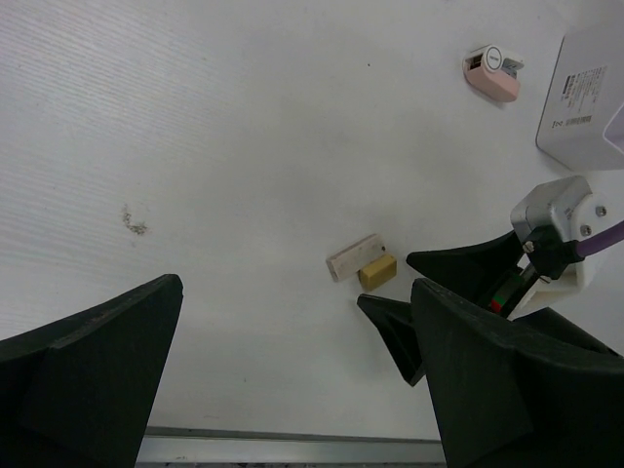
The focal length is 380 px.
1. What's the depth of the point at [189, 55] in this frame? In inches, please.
10.5 in
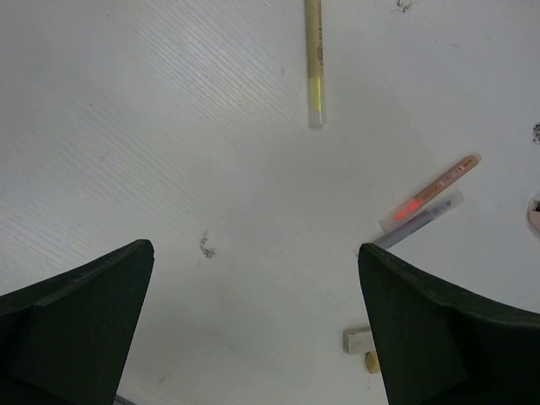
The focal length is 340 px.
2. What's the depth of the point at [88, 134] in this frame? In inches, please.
9.7 in
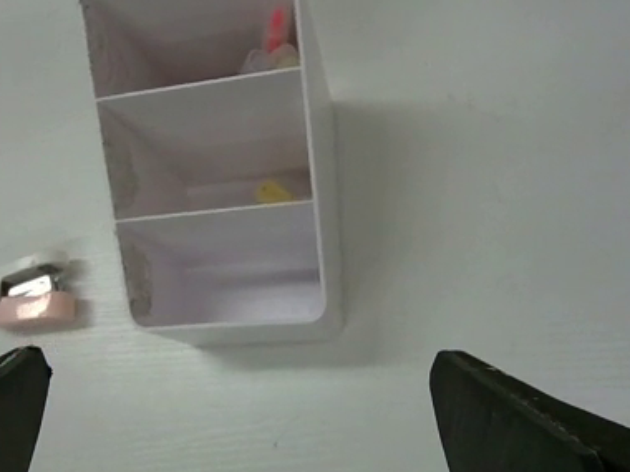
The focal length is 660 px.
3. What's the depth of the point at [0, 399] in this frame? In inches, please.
4.6 in
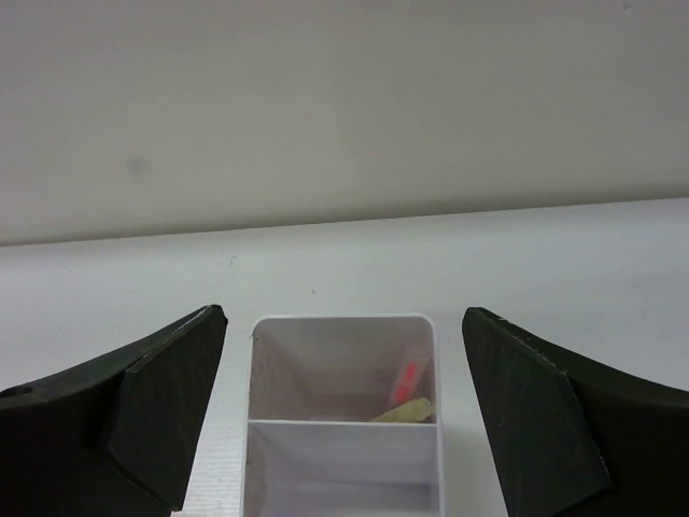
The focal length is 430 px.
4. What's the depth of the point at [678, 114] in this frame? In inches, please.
14.1 in
